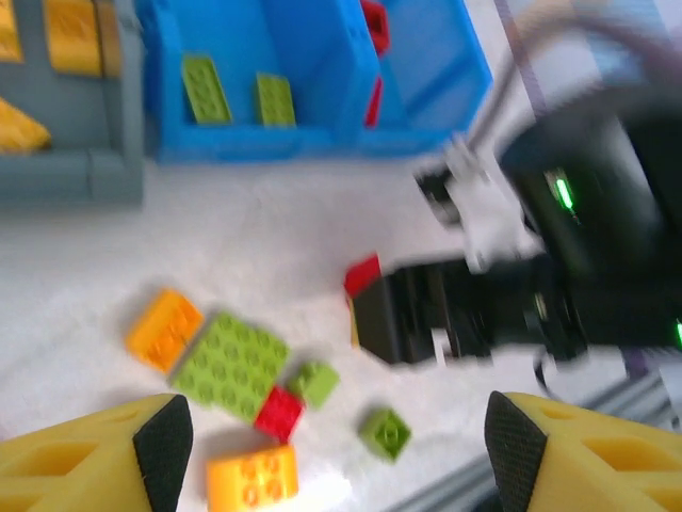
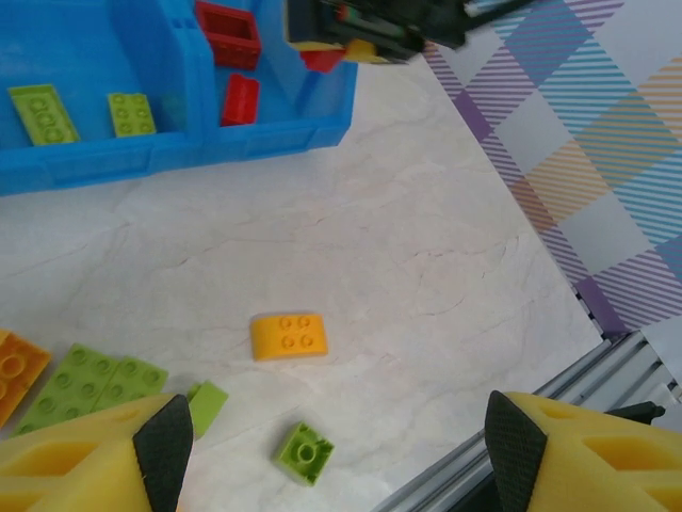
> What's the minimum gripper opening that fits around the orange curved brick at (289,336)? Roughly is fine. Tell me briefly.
Approximately 4 centimeters.
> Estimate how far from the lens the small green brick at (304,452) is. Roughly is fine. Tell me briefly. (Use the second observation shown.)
Roughly 30 centimeters from the viewpoint.
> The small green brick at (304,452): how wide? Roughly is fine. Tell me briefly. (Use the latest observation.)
roughly 3 centimeters
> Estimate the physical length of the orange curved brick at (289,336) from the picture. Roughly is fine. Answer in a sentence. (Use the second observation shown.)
I'd guess 6 centimeters.
